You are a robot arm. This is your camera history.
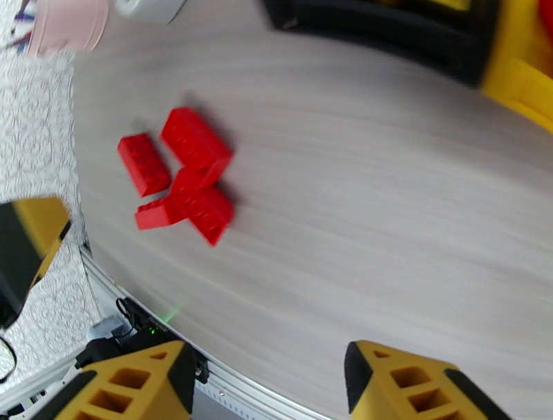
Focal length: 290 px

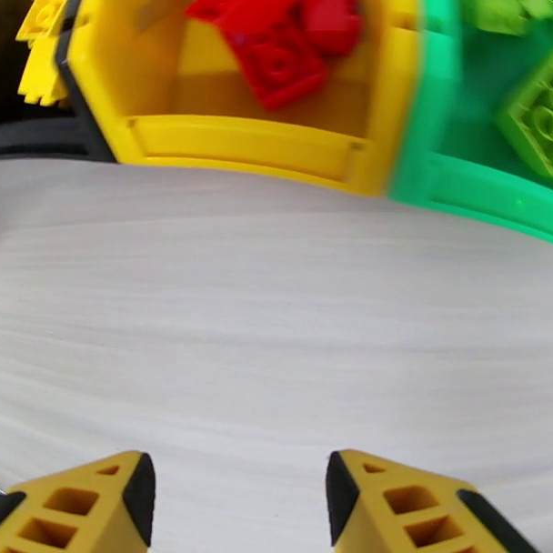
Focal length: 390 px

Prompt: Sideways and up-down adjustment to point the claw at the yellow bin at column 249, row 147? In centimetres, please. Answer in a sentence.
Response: Aligning the claw with the yellow bin at column 249, row 147 in the gripper's frame takes 0.1 centimeters to the left and 6.5 centimeters up.

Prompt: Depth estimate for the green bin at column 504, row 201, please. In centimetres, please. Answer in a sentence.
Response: The green bin at column 504, row 201 is at a depth of 12.0 centimeters.

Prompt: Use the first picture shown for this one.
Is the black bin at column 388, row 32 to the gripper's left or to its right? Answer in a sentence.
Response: Compared with the jaws, the black bin at column 388, row 32 is off to the right.

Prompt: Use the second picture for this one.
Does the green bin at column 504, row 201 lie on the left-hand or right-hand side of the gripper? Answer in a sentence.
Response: The green bin at column 504, row 201 is positioned to the gripper's right.

